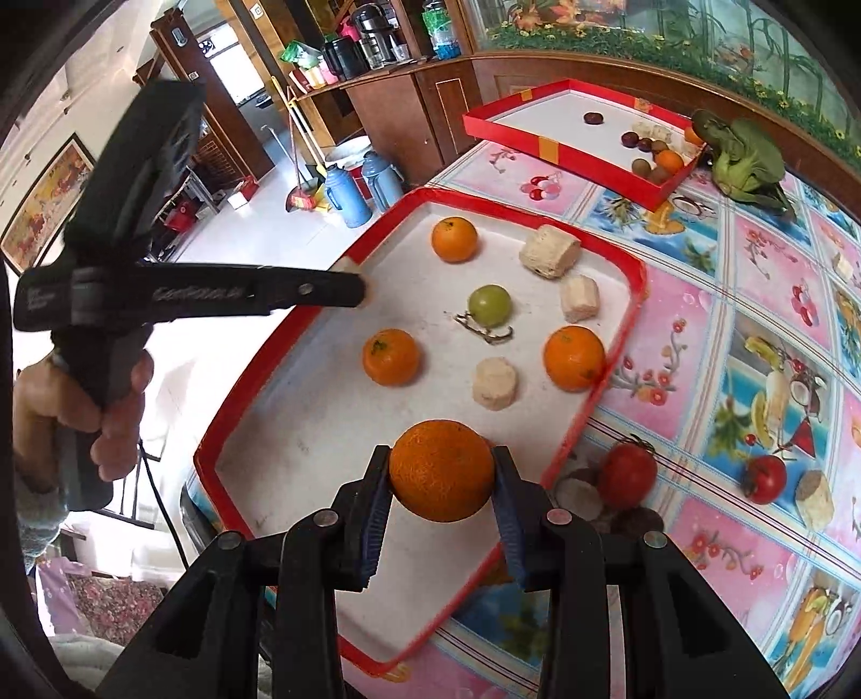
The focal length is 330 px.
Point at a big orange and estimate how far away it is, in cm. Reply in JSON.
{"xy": [442, 471], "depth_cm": 9.9}
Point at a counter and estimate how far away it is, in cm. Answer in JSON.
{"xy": [700, 323], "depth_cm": 18.2}
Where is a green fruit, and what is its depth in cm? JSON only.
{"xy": [488, 305], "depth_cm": 20.0}
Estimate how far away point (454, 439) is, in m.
0.106
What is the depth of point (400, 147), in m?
1.339
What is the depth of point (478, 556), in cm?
15.8
